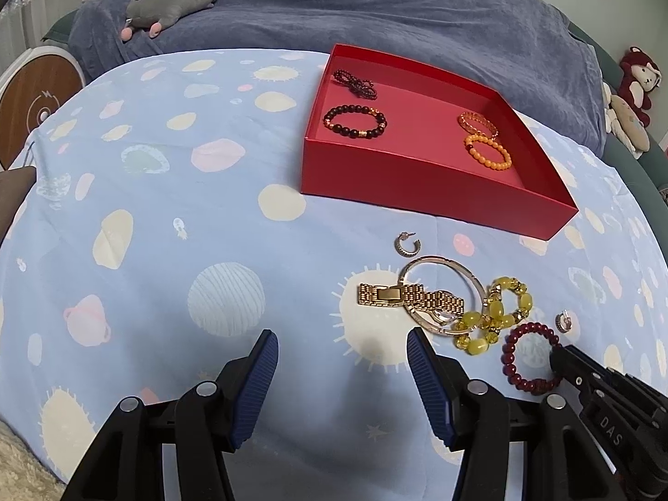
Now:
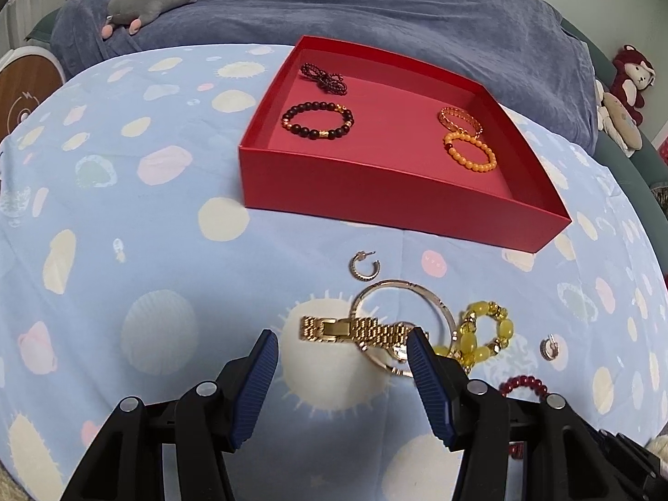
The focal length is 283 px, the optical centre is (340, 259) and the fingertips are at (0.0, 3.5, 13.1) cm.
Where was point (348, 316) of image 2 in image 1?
[397, 284]
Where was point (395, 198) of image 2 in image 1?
[432, 187]
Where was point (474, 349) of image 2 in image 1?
[501, 315]
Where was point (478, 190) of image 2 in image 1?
[500, 182]
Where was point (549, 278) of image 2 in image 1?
[560, 263]
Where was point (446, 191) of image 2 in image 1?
[471, 182]
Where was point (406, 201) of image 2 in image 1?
[441, 190]
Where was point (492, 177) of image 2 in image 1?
[508, 174]
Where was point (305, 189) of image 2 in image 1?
[357, 178]
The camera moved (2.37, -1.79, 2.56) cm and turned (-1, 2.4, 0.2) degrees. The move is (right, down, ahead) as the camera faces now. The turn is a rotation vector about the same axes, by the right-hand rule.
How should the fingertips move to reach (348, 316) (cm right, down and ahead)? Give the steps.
In image 1: (397, 284)
Lens distortion: small
Corrected for the turn = (397, 284) rotated by (1, -2.4, -0.2) degrees = (385, 279)
Shift in x = 385 − 348 = 37 px
Pixels from centre = 385 − 340 = 45 px
Depth = (focal length × move right − pixels from centre × move ahead) / shift = (283 × 2.37 − 45 × 2.56) / 37 = (670.71 − 115.2) / 37 = 555.51 / 37 = 15.0 cm
Right of the camera = (x − centre x) × depth / focal length = (348 − 340) × 15.0 / 283 = 0.4 cm
Down from the camera = (y − centre y) × depth / focal length = (316 − 259) × 15.0 / 283 = 3.0 cm
From the fingertips = (right, down, depth) − fingertips = (0.4, 3.0, 15.0) − (0.0, 3.5, 13.1) = (0.4, -0.5, 1.9) cm
Would closing now pinch that exact spot? no
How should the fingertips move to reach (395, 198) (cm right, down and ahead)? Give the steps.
In image 1: (432, 187)
Lens distortion: too large to triangulate
Depth by eye ≈ 16.1 cm
Right of the camera = (x − centre x) × depth / focal length = (395 − 340) × 16.1 / 283 = 3.1 cm
Down from the camera = (y − centre y) × depth / focal length = (198 − 259) × 16.1 / 283 = -3.5 cm
From the fingertips = (right, down, depth) − fingertips = (3.1, -3.5, 16.1) − (0.0, 3.5, 13.1) = (3.1, -7.0, 3.0) cm
Would closing now pinch that exact spot? no
